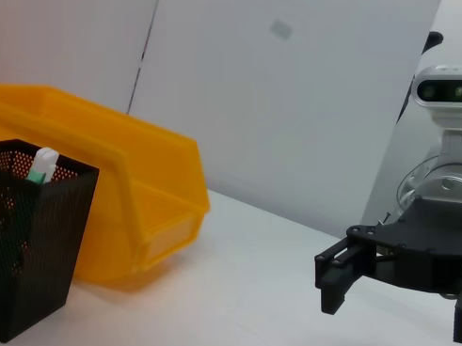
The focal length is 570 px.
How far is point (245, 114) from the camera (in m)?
0.89
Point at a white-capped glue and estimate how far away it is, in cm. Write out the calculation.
Location: (43, 162)
Edge pixels: (36, 183), (50, 148)
Apparent size = sqrt((50 - 36)^2 + (183 - 148)^2) = 38 px
Real size ≈ 2.3 cm
Distance = focal length * real size / apparent size = 570 * 2.3 / 38 = 34.5 cm
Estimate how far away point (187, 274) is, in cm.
56.8
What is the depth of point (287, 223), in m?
0.84
